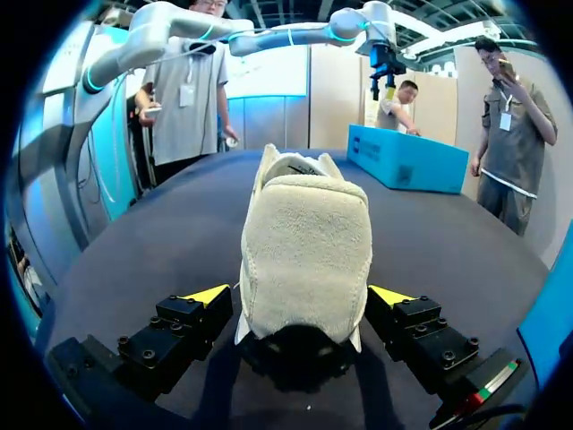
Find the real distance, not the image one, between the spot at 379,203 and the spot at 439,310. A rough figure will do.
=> It's about 12 in.
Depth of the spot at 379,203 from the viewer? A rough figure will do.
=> 13 in from the camera.
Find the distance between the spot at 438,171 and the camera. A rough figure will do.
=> 16 in from the camera.
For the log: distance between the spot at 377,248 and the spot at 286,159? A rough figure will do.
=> It comes to 6 in.
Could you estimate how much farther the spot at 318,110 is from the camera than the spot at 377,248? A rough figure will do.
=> 60 in farther.
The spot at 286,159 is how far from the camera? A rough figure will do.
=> Depth: 5 in.
